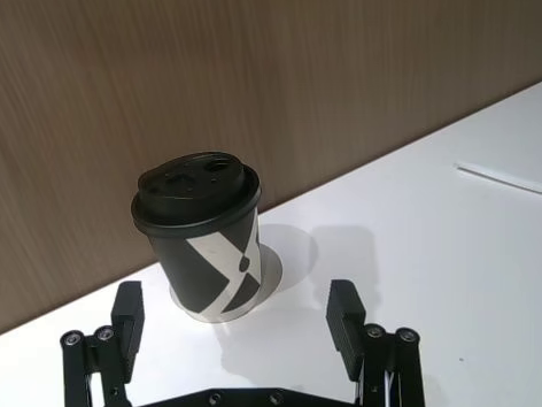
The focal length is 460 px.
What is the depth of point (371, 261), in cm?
34.2
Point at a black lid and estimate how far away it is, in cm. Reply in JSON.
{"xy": [193, 194], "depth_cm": 27.2}
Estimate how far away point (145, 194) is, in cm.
28.6
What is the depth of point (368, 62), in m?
0.426
